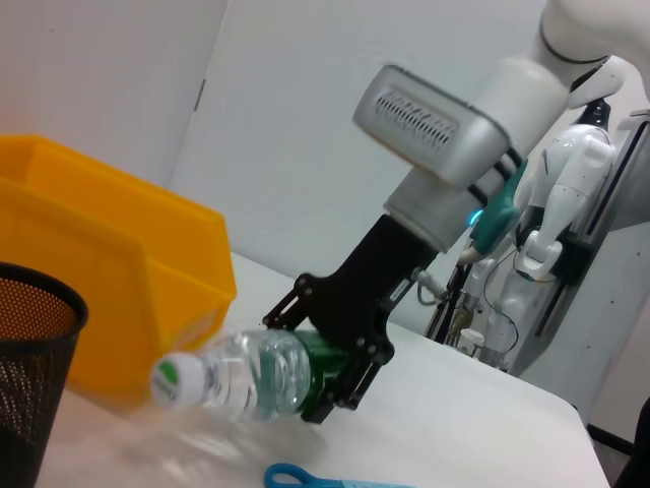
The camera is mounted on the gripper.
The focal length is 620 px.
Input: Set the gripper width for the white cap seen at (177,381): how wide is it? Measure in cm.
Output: ~3.1 cm.
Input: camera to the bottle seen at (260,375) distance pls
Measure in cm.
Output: ~39.1 cm.
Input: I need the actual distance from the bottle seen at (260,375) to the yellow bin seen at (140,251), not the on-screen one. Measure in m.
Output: ~0.109 m.
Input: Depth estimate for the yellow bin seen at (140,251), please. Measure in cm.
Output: ~39.0 cm.
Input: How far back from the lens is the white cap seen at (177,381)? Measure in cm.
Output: ~35.5 cm.
